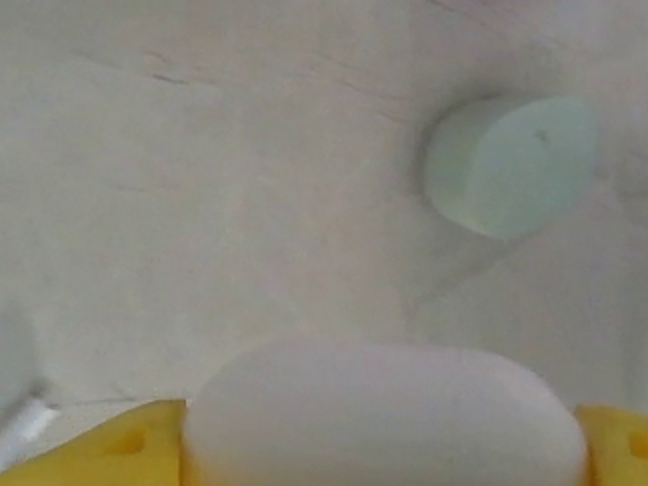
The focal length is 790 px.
Find the distance between the mint case at <511, 165> and the camera. Give it in centimeters.
Approximately 22.7 cm.

Work out how far the spot at pixel <59, 15> is from the mint case at <511, 165>. Give it in centimeters.
Approximately 12.9 cm.

Need depth of the spot at pixel <337, 147> from the camera. Give it in centimeters.
22.0 cm.

how far the spot at pixel <467, 81> from the spot at pixel <337, 147>
Give it in centimeters.
About 5.3 cm, straight-line.

